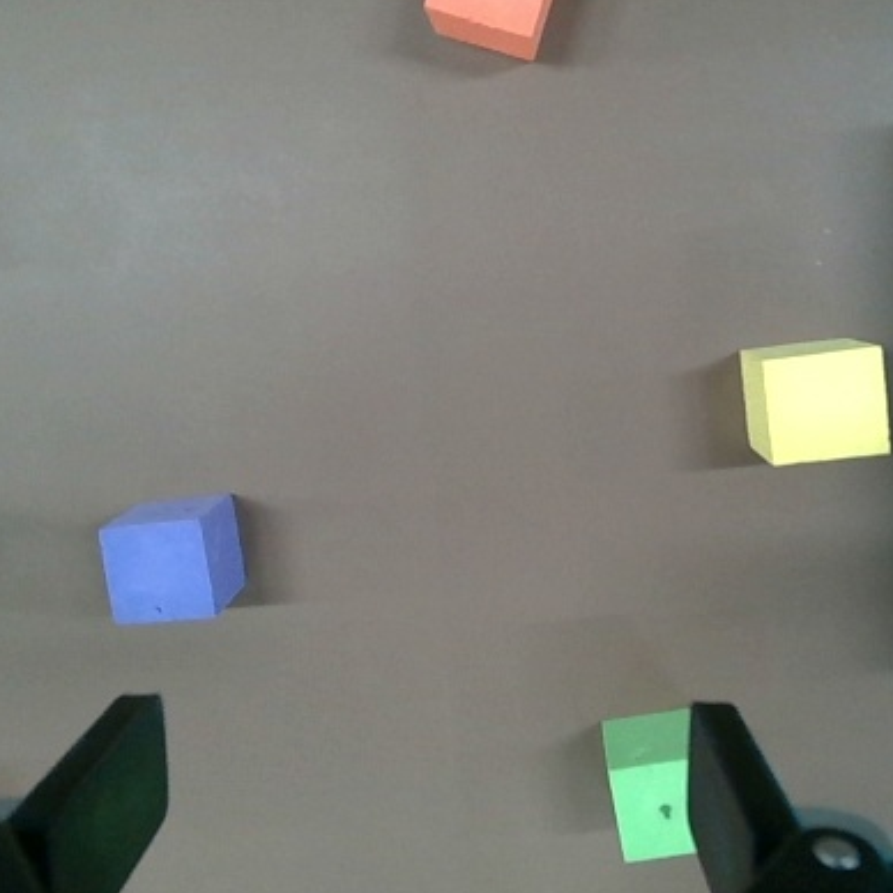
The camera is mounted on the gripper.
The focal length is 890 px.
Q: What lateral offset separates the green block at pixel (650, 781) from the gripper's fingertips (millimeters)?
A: Right 105 mm.
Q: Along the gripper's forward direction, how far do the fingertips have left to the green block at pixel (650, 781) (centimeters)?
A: 33.2 cm.
